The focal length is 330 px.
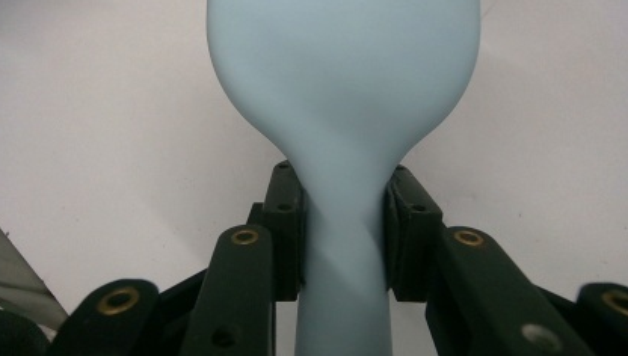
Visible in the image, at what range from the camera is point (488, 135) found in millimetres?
172

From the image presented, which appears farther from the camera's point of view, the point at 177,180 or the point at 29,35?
the point at 29,35

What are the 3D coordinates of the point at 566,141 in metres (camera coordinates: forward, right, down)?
(0.167, 0.129, -0.019)

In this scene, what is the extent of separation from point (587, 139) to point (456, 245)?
149 mm

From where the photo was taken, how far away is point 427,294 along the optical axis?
0.264 feet

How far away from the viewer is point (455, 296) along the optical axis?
0.207ft

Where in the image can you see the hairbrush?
[343, 110]

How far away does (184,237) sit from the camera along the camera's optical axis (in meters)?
0.163

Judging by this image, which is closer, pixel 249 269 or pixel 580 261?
pixel 249 269

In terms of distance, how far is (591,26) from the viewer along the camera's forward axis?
19.5cm

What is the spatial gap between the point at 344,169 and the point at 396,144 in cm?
1.6

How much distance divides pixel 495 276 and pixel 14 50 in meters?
0.310

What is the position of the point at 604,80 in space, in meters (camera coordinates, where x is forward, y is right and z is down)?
(0.180, 0.159, -0.053)

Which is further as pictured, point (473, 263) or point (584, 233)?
point (584, 233)

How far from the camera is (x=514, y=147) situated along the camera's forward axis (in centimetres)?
16.8

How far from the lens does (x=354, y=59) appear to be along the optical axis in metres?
0.075

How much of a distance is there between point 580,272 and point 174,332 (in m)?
0.164

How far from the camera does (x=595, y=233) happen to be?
14.8cm
